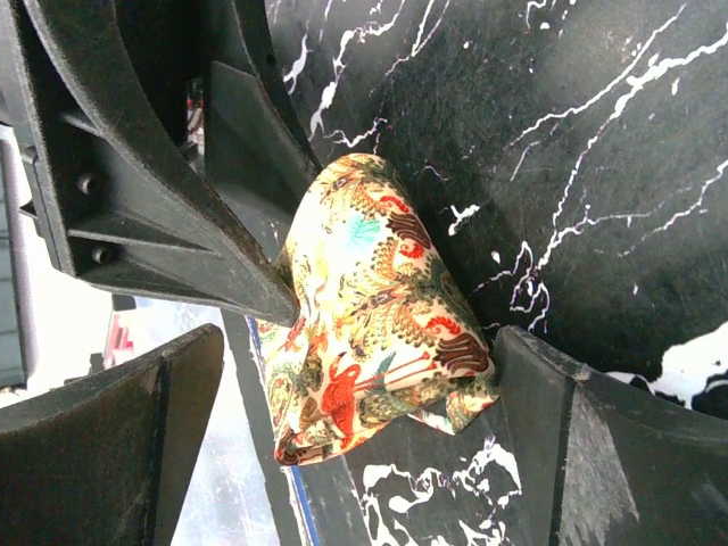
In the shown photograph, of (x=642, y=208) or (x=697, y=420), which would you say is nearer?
(x=697, y=420)

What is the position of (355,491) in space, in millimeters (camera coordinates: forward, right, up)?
(240, -4, -107)

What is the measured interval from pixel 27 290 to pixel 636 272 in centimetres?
238.5

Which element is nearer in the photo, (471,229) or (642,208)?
(642,208)

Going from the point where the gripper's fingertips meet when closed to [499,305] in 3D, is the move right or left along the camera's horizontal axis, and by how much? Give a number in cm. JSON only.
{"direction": "right", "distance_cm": 4.5}

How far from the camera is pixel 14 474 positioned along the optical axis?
0.218 feet

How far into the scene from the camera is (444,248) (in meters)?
0.173

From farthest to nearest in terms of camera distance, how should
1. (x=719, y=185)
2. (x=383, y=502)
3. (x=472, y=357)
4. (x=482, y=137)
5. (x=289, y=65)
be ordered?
(x=289, y=65) → (x=383, y=502) → (x=482, y=137) → (x=472, y=357) → (x=719, y=185)

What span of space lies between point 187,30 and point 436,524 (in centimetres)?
20.6

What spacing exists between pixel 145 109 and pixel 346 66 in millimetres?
100

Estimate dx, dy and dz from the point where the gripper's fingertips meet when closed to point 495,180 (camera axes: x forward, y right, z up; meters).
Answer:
(0.001, 0.042, 0.048)

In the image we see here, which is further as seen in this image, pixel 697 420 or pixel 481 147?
pixel 481 147

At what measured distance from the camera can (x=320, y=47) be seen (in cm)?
22.9

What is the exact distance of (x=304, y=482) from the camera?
0.292 m

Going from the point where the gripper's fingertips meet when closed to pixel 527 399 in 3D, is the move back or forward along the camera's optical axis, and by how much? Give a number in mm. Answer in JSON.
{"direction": "back", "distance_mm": 30}

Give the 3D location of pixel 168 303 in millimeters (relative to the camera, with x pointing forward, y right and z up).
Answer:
(543, -211, -33)

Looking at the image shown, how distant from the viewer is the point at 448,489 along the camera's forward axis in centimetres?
18.2

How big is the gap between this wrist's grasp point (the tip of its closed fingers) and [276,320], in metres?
0.034

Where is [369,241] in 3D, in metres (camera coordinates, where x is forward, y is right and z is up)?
(0.139, 0.002, 0.009)

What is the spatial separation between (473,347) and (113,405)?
0.083 meters

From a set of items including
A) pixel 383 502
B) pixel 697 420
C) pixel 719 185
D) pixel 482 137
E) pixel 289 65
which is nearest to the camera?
pixel 697 420

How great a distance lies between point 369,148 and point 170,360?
4.87 inches

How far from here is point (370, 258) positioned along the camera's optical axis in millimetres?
137

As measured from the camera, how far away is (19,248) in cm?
209.2

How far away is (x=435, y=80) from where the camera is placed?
0.169 m

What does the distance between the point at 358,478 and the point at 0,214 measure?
244.9 centimetres

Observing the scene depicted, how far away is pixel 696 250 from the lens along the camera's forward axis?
0.105 meters
